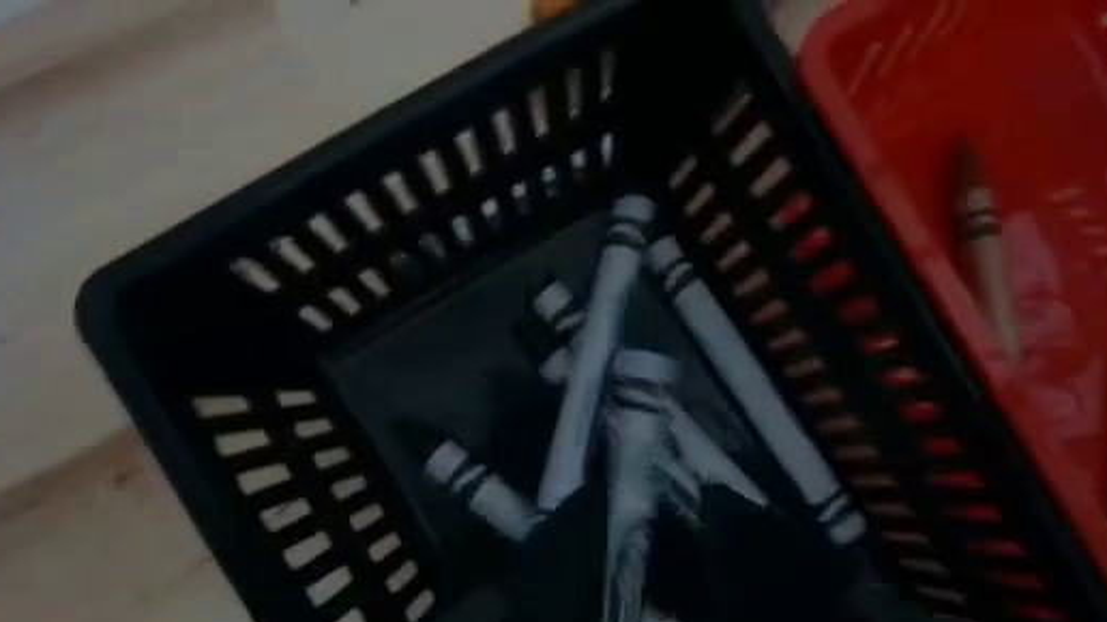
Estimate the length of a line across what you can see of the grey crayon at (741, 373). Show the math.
Actual span ≈ 7.8 cm
Opposite edges: (654, 244), (854, 538)
Apparent span = √((854 - 654)² + (538 - 244)²) = 356 px
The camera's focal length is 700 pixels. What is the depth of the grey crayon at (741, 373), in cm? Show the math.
Depth = focal length · actual span / apparent span = 700 · 7.8 / 356 = 15.3 cm
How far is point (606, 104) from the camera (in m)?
0.13
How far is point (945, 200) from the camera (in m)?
0.17
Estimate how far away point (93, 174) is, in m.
0.15
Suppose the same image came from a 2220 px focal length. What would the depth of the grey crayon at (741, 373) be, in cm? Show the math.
Depth = focal length · actual span / apparent span = 2220 · 7.8 / 356 = 48.6 cm
